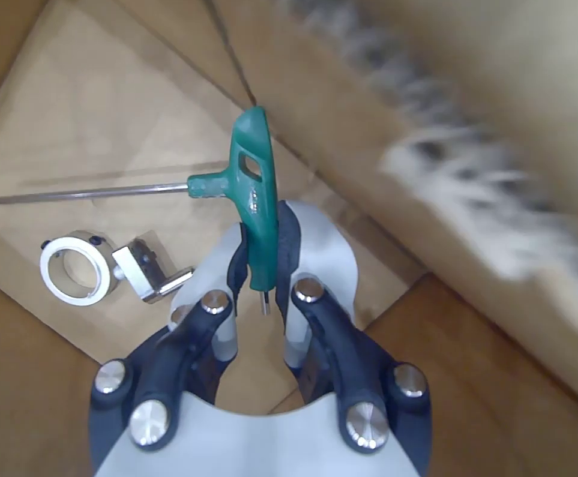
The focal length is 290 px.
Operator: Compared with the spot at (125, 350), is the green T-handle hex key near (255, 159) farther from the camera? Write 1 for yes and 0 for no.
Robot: 0
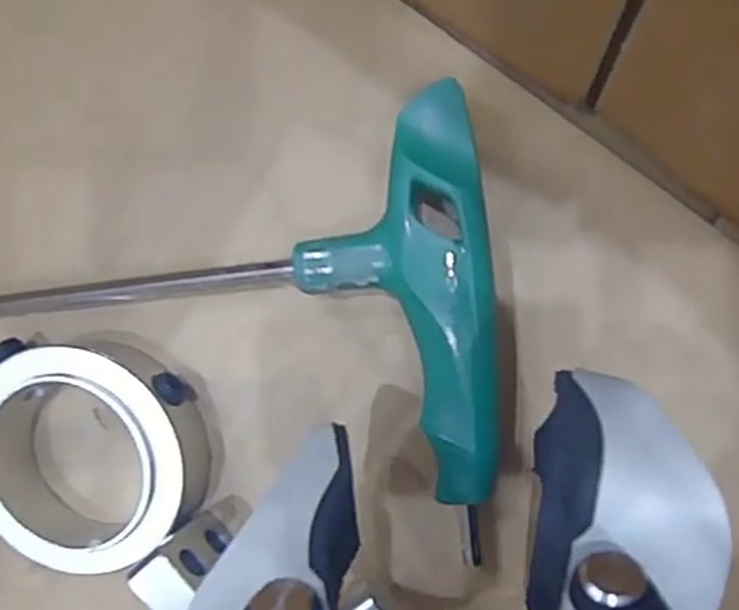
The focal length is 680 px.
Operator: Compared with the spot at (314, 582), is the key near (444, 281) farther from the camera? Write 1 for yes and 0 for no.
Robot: 1
